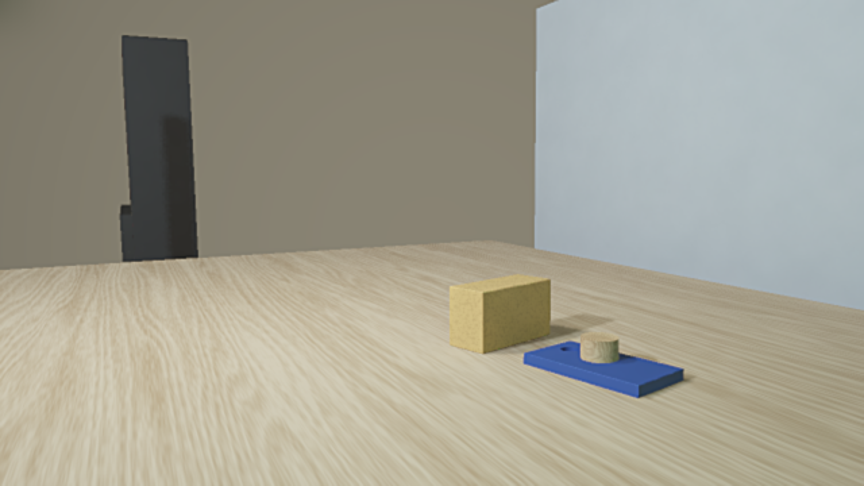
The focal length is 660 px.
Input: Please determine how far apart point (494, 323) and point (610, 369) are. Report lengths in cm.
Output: About 11 centimeters
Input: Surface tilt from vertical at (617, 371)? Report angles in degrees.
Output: About 89°
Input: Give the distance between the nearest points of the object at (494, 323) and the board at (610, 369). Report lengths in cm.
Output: About 4 centimeters
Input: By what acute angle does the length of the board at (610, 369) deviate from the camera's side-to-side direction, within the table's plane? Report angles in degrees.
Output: About 51°
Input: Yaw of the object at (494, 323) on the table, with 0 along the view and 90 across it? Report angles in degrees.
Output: About 47°
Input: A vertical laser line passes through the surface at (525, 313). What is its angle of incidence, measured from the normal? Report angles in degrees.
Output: About 90°
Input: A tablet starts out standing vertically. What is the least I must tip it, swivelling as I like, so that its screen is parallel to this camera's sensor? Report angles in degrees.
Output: About 6°
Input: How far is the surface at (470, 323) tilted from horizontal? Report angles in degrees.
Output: About 90°
